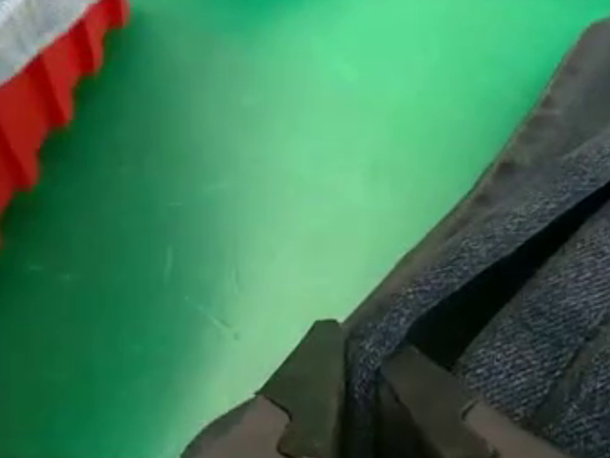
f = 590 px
Query: is the spot at pixel column 467, row 98 further away than 46 centimetres from cam
Yes or no?
Result: No
Query: If I'm looking through this camera, how far away is the spot at pixel column 152, row 259, in centimeters?
Result: 22.8
Query: Looking from the camera, how much further away is the spot at pixel column 368, row 40 than the spot at pixel column 362, row 444, in centimeters?
Result: 21.5
Query: What's the camera's distance to the spot at pixel column 183, row 111, in centimeters?
Result: 27.2
